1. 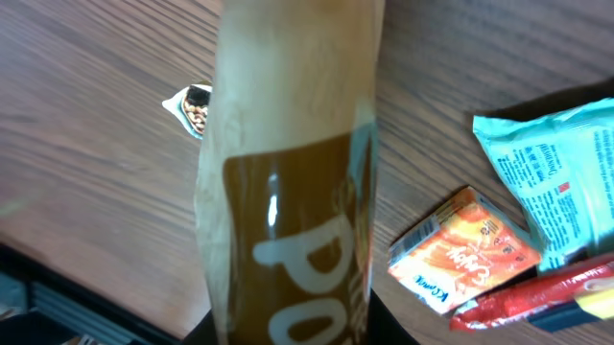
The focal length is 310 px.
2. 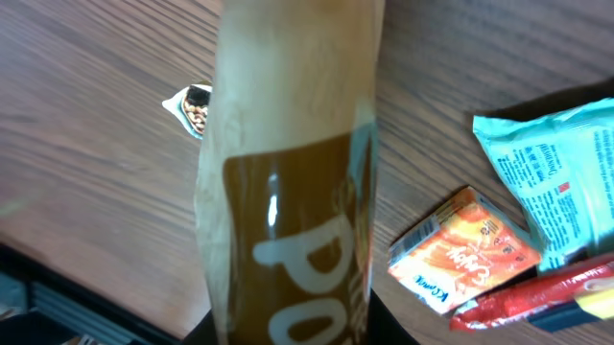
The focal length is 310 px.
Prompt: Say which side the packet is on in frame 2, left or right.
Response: right

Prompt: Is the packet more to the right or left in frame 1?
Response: right

